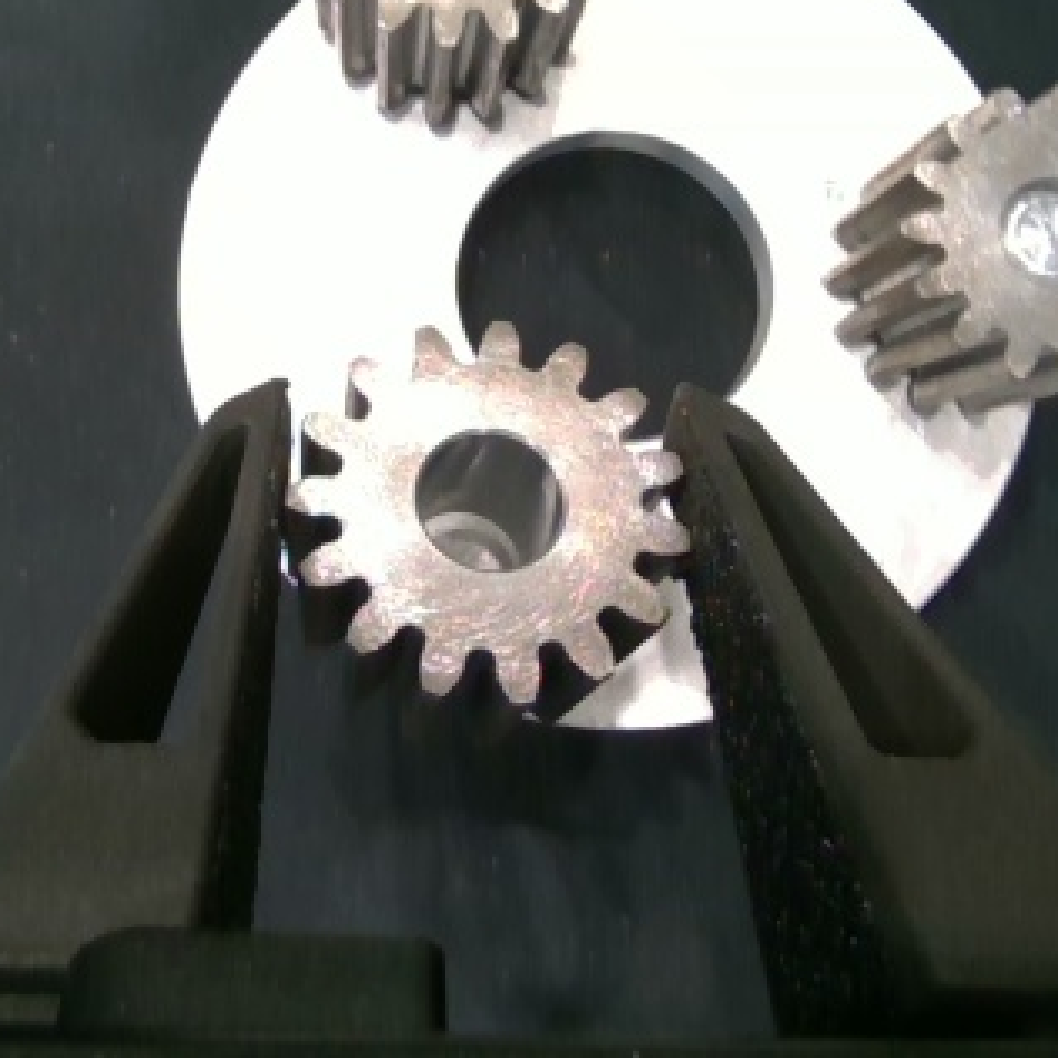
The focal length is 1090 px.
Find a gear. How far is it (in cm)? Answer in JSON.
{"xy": [1006, 236], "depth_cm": 14.8}
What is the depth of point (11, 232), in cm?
18.1
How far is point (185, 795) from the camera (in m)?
0.07
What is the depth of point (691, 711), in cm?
16.9
